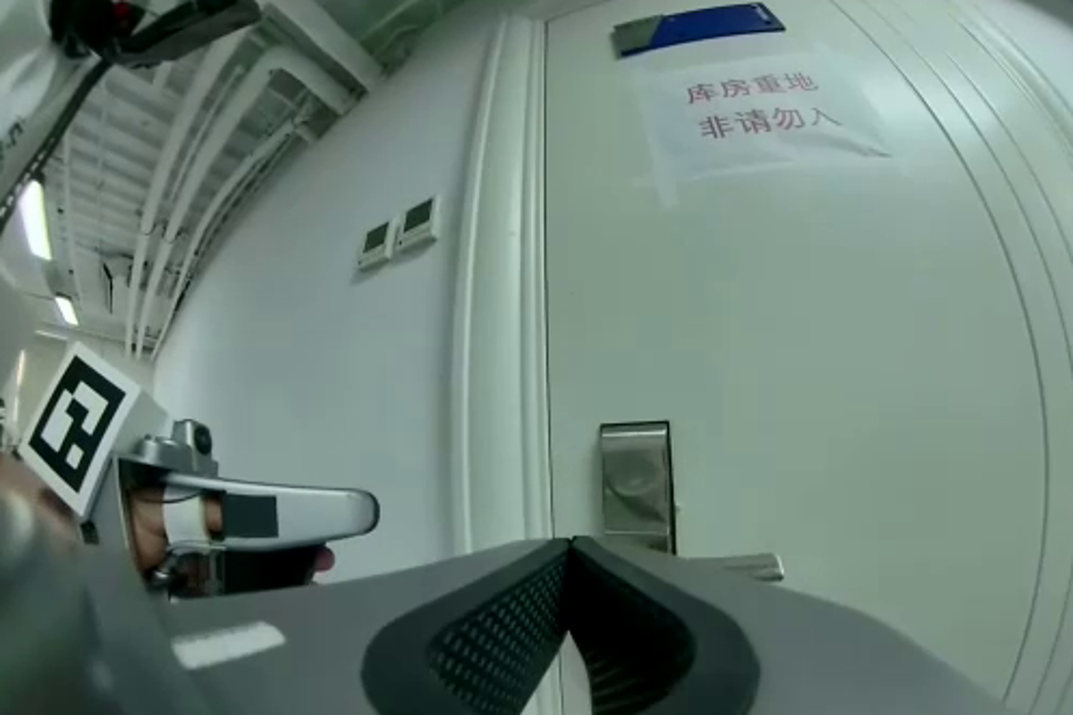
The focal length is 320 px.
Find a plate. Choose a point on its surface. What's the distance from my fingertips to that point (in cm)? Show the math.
Where the fingertips would meet: at (551, 534), depth ≈ 10.7 cm
Plate: at (637, 476), depth ≈ 30.1 cm
Ahead = object depth - fingertip depth = 30.1 - 10.7 = 19.4 cm
Right of the fingertips ≈ 7.1 cm
Down from the fingertips ≈ 3.8 cm
Total distance = sqrt(ahead^2 + right^2 + down^2) = sqrt(19.4^2 + 7.1^2 + 3.8^2) = 21.0 cm
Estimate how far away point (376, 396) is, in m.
0.464
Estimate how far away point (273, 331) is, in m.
0.687
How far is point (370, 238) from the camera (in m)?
0.534
